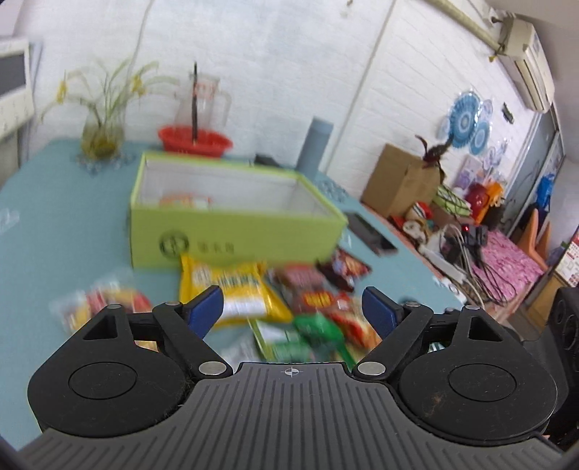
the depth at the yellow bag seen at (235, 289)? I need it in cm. about 27.1cm
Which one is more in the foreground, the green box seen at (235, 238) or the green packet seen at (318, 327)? the green packet
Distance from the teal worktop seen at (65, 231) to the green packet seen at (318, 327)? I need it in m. about 0.351m
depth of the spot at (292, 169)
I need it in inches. about 32.4in
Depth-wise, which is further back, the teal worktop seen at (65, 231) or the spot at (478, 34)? the spot at (478, 34)
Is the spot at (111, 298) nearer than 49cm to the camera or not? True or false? true
